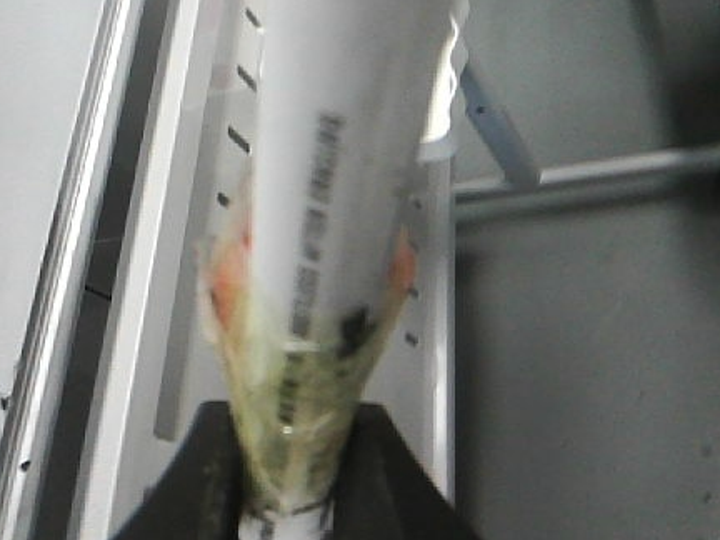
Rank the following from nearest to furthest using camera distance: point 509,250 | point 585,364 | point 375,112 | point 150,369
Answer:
point 375,112, point 150,369, point 585,364, point 509,250

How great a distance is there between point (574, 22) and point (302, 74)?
4.127 feet

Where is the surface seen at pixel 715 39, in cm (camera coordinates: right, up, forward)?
(47.5, 31.1, 113.9)

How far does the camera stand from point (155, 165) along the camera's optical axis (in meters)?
0.36

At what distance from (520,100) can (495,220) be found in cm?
19.4

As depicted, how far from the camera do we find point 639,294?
1050 millimetres

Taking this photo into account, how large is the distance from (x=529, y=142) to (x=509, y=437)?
41.7 cm

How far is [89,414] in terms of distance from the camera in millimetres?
324

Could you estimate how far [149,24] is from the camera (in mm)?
370

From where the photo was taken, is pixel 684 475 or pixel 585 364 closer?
pixel 684 475

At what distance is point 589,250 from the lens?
1095 millimetres

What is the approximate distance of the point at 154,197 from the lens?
360 mm

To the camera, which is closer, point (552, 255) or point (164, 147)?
point (164, 147)

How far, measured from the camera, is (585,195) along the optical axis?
1126mm

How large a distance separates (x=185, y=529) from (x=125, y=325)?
0.27m

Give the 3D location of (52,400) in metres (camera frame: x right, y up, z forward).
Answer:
(-0.111, -0.047, 0.293)

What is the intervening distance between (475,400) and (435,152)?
0.61m

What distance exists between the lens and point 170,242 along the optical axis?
36.4 cm

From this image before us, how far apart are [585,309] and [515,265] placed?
10.8 centimetres

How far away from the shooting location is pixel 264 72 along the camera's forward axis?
2.97 inches

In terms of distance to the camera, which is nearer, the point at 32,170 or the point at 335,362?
the point at 335,362

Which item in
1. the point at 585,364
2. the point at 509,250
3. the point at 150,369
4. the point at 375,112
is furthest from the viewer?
the point at 509,250

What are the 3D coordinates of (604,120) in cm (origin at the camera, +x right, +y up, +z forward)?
(33.4, 20.6, 115.8)
